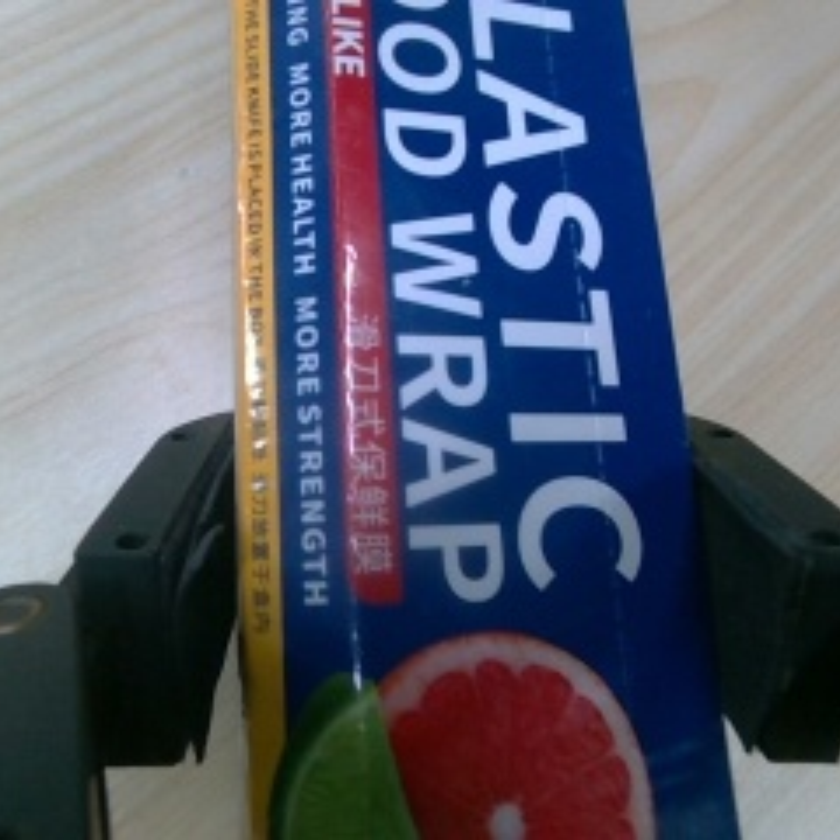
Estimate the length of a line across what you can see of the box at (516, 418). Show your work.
Physical size ~ 4.1 cm
Opposite edges: (239, 426), (680, 414)
Size in the image = sqrt((680 - 239)**2 + (426 - 414)**2) = 441 px
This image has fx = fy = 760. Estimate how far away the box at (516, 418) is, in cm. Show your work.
Depth = focal length * physical size / size in the image = 760 * 4.1 / 441 = 7.1 cm
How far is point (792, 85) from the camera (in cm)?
16.7
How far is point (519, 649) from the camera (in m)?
0.07
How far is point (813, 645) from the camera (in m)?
0.07
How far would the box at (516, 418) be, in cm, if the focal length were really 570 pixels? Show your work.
Depth = focal length * physical size / size in the image = 570 * 4.1 / 441 = 5.3 cm
